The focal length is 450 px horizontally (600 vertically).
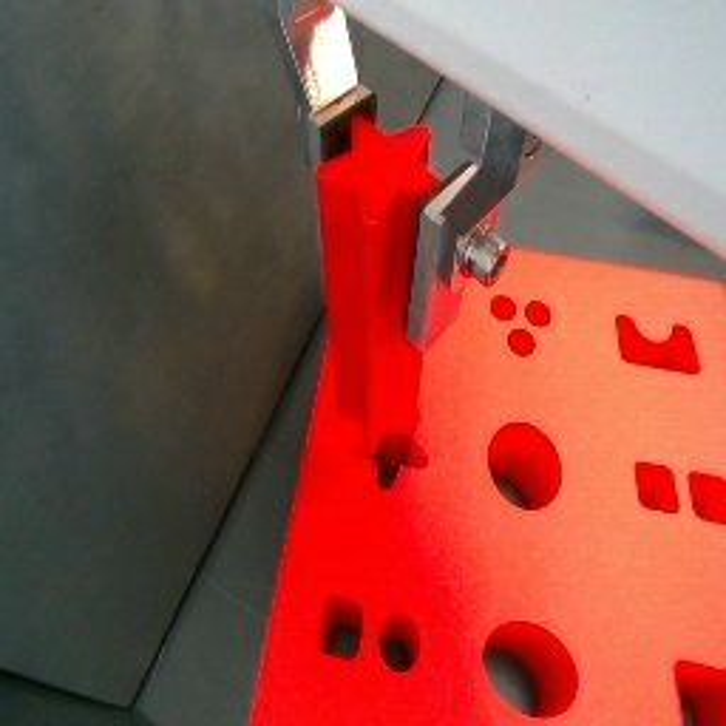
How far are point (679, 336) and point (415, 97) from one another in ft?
0.879

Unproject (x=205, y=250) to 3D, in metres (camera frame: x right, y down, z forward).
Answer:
(-0.088, -0.051, 0.262)

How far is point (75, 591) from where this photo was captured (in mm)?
203

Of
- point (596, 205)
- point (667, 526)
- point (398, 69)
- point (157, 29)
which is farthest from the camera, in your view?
point (398, 69)

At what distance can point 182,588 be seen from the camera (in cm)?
23.7

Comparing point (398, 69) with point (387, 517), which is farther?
point (398, 69)

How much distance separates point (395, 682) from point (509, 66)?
170 mm

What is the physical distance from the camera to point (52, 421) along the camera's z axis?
20.3cm

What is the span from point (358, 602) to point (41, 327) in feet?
0.566

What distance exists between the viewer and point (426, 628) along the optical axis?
7.34 inches

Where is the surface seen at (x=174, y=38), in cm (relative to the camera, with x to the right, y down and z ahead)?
(-10.6, -14.5, 25.9)

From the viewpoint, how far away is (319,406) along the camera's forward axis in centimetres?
23.5

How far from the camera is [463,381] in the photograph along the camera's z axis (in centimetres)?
23.9

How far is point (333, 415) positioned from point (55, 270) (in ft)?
0.472

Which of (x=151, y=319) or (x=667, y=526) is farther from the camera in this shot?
(x=151, y=319)

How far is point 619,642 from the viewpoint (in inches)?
7.19

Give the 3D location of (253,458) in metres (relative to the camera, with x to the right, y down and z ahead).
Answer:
(-0.063, 0.043, 0.277)

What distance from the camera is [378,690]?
17.7cm

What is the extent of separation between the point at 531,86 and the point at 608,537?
184 mm

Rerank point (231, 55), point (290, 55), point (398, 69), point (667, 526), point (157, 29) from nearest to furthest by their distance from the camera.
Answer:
point (290, 55)
point (667, 526)
point (157, 29)
point (231, 55)
point (398, 69)

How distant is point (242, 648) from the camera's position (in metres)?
0.230

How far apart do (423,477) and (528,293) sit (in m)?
0.112

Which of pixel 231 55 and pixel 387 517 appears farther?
pixel 231 55
